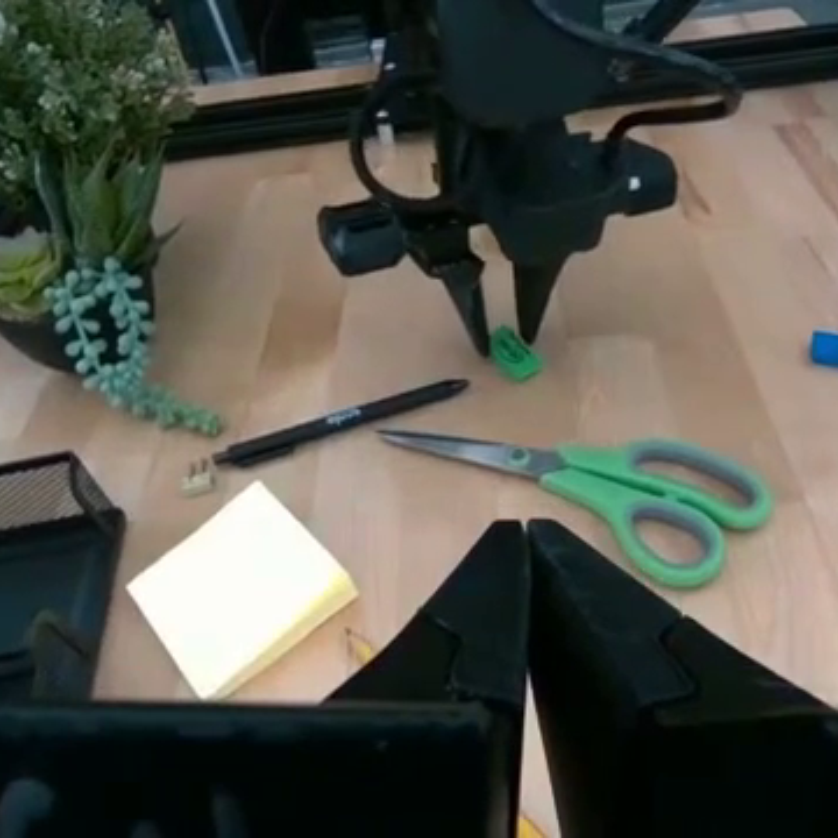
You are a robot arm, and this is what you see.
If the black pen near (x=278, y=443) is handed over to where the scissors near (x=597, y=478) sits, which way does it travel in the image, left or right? right
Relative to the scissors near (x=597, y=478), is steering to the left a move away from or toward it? away from
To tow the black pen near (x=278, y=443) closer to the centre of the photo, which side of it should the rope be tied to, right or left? right
